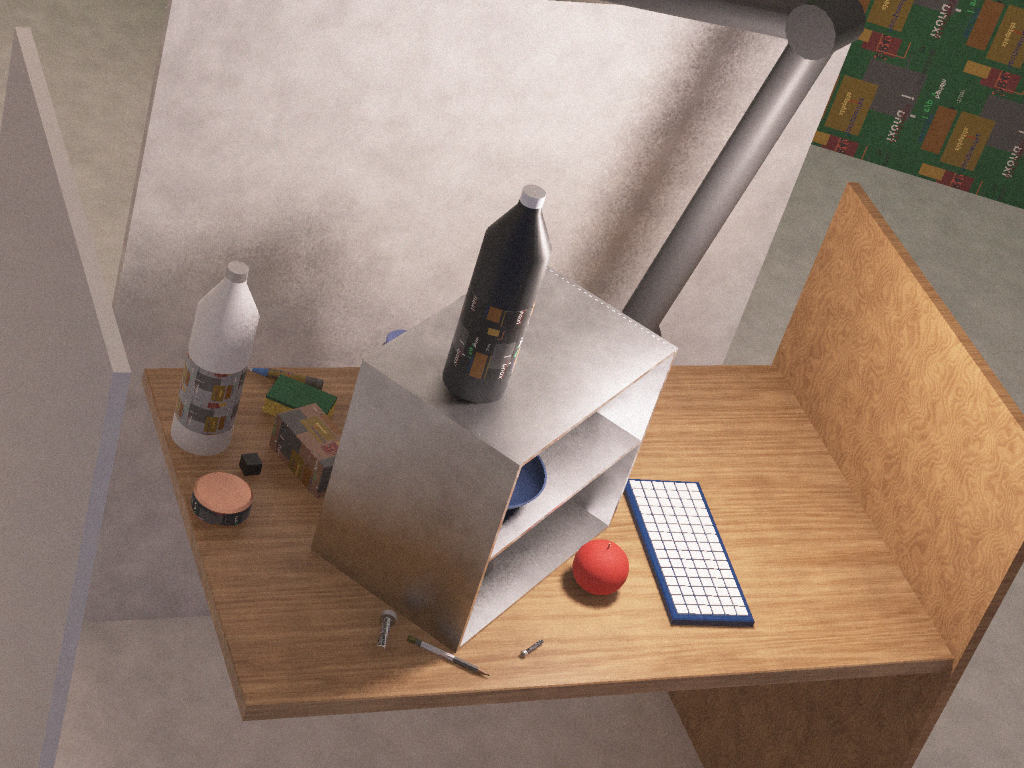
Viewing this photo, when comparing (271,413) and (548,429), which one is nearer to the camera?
(548,429)

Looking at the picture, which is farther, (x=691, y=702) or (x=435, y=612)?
(x=691, y=702)

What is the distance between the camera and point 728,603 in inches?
128.62

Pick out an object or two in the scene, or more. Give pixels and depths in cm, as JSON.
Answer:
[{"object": "block", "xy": [250, 464], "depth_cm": 322.9}, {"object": "bottle", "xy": [216, 365], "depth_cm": 314.7}]

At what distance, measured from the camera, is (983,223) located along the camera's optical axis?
5.85 metres

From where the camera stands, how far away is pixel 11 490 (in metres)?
2.98

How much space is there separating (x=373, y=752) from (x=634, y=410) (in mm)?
974

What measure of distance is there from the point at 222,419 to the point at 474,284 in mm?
547

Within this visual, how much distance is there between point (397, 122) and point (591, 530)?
0.69 meters

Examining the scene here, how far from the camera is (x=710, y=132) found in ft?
11.96

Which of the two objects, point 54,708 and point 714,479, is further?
point 714,479

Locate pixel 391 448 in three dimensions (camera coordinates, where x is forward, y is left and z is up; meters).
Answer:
(2.981, 0.161, -0.086)

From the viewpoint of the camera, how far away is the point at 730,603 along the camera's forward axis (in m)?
3.27

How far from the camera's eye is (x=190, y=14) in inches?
125.60

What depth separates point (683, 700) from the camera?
412.2 centimetres

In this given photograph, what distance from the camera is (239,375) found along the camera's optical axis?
3.18 m

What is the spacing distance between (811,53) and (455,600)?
35.01 inches

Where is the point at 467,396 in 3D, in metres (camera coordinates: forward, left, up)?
(2.933, 0.058, -0.016)
